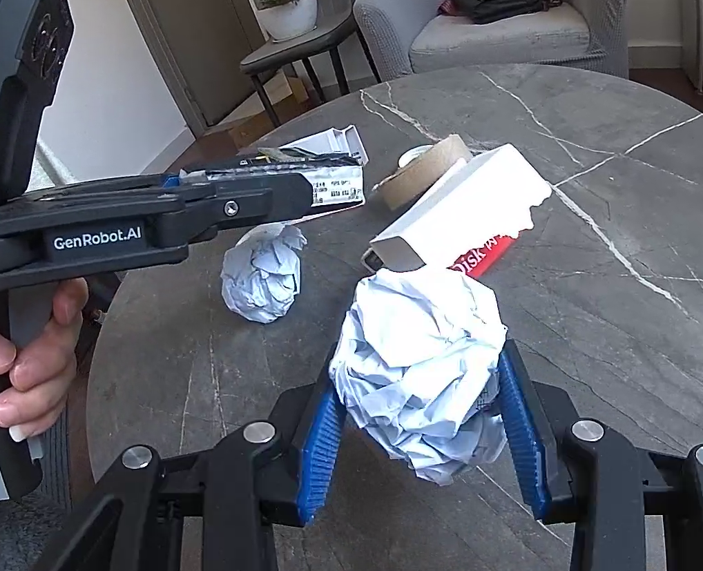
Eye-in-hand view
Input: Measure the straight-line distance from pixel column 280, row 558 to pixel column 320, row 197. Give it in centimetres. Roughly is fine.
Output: Around 15 centimetres.
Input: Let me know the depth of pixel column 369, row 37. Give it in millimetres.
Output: It's about 964 millimetres away.
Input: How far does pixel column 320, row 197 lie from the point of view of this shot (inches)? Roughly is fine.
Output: 7 inches, roughly.
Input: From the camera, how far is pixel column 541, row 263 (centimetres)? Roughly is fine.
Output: Roughly 19 centimetres.
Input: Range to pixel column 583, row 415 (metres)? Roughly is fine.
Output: Roughly 0.13 metres from the viewpoint.
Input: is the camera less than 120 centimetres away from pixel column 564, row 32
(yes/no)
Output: yes
